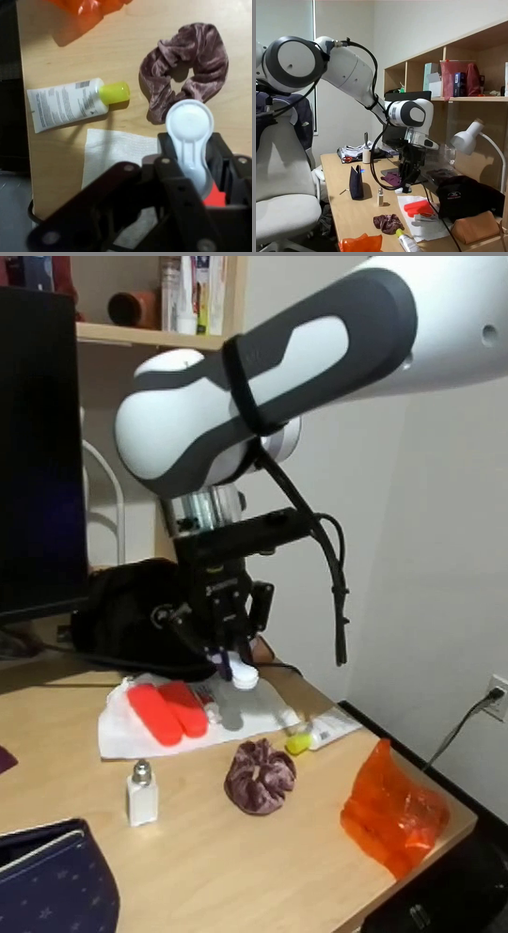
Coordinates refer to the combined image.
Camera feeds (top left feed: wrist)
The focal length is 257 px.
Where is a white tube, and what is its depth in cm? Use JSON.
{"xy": [64, 105], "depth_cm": 29.0}
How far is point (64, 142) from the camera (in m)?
0.315
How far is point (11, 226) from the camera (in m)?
0.944
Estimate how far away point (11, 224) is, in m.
0.944
